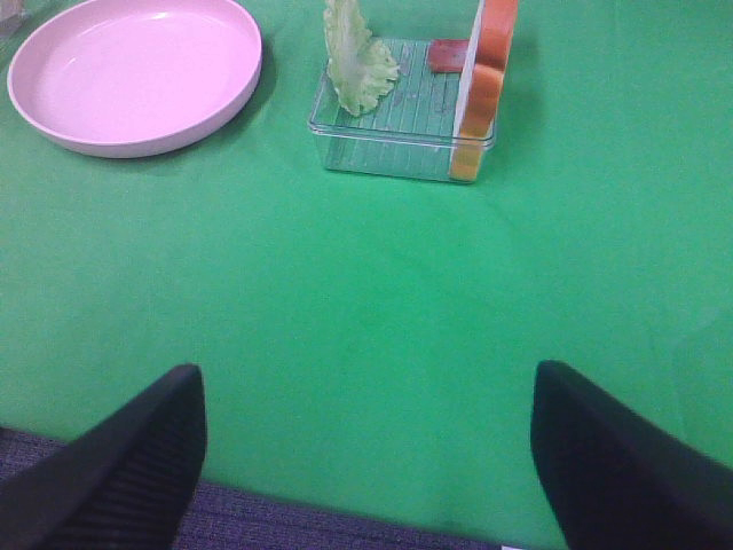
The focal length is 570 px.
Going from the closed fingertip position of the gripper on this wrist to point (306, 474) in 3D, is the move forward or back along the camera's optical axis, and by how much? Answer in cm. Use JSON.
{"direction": "forward", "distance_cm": 18.5}

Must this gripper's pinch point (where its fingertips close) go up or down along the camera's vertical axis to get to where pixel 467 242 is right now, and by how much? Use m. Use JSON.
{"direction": "up", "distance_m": 0.040}

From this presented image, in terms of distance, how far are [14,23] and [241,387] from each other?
45.1 centimetres

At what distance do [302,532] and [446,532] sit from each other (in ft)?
0.237

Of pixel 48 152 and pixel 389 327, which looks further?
pixel 48 152

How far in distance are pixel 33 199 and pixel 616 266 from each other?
408 millimetres

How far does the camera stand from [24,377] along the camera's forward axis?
1.123 ft

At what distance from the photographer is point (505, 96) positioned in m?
0.465

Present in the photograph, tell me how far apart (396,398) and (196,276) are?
0.155 m

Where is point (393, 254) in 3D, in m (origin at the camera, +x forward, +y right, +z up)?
(0.382, 0.018, 0.000)

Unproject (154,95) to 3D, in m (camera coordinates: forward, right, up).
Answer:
(0.468, -0.172, 0.129)

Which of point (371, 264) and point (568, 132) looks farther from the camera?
point (568, 132)

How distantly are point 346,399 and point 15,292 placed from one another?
0.751 ft

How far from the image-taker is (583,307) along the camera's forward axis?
355mm

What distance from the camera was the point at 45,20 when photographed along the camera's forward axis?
21.66 inches

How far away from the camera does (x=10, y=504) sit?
0.071 meters

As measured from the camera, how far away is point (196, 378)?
4.52 inches

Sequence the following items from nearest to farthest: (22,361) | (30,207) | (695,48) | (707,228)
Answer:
1. (22,361)
2. (707,228)
3. (30,207)
4. (695,48)

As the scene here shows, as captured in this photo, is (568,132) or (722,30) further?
(722,30)

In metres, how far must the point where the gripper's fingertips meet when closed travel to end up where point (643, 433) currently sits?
0.053

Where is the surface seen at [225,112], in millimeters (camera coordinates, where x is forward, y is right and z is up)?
(430, -106, 106)

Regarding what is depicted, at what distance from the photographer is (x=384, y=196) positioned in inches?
16.20

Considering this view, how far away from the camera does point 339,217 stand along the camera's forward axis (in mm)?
402

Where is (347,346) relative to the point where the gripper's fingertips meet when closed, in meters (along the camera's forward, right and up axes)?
(0.226, -0.012, -0.024)

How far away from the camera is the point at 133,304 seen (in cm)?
36.8

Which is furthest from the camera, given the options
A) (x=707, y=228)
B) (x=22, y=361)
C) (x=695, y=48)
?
(x=695, y=48)

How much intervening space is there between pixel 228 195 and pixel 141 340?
0.121 metres
